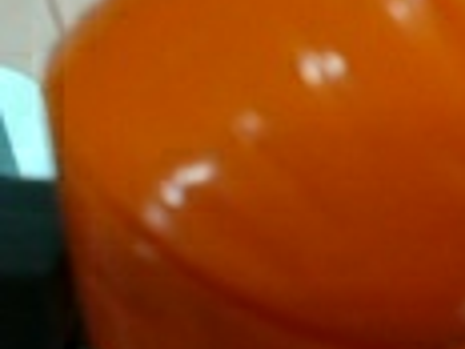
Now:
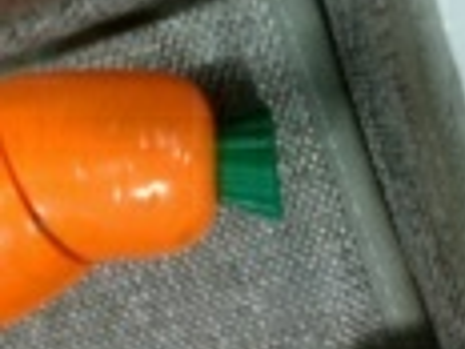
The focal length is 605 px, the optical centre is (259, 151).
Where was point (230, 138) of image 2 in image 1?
out of view
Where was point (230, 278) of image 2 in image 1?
out of view
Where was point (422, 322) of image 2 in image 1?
out of view
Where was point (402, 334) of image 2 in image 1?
out of view
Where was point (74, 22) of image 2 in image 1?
out of view
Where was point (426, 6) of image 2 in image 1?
out of view
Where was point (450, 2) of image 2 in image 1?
out of view
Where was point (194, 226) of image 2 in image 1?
out of view
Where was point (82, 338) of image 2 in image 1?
out of view
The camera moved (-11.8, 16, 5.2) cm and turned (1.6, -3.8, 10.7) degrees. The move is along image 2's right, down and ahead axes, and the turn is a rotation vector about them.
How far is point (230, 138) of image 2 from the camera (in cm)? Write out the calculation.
Match in image 1: out of view, so can't triangulate
Estimated depth: about 10.3 cm
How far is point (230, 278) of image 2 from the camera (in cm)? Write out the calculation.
Match in image 1: out of view, so can't triangulate
Estimated depth: about 13.1 cm
